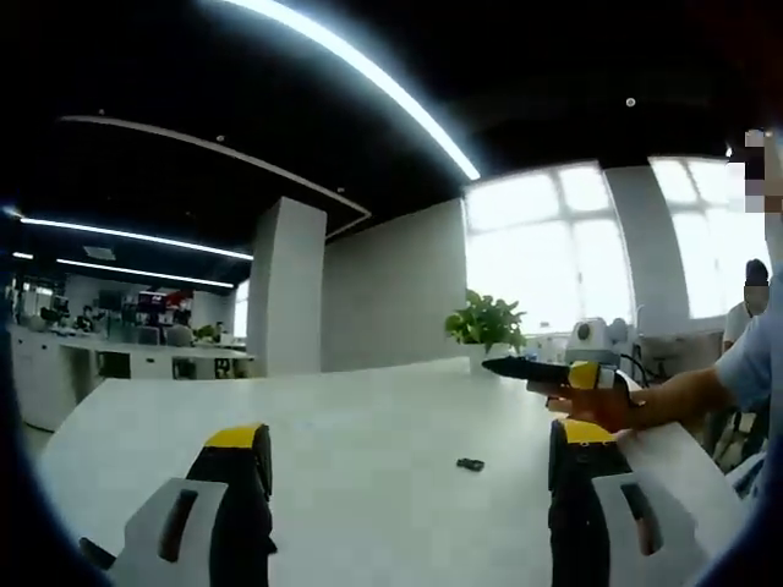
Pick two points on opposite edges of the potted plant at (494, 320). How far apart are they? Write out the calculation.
Real span ≈ 30.8 cm
Endpoints: (458, 342), (517, 306)
Span in pixels = √((517 − 458)² + (342 − 306)²) = 69 px
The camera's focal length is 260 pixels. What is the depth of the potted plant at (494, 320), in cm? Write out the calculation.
Depth = focal length × real span ÷ span in pixels = 260 × 30.8 ÷ 69 = 116.1 cm
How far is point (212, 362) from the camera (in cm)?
370.5
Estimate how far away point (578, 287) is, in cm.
207.4
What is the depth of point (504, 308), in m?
1.085
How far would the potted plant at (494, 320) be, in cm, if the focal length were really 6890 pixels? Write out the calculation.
Depth = focal length × real span ÷ span in pixels = 6890 × 30.8 ÷ 69 = 3075.5 cm
